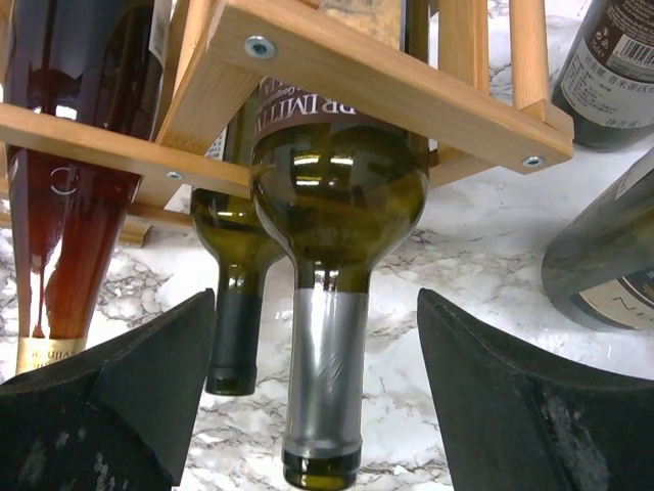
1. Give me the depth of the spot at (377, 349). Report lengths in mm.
roughly 297 millimetres
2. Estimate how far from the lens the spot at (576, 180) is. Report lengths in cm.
roughly 28.8 centimetres
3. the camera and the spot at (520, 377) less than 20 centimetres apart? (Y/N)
Y
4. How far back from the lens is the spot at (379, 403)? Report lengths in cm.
roughly 28.8 centimetres
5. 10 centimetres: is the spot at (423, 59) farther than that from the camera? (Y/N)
Y
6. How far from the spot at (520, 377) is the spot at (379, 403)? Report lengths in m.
roughly 0.237 metres
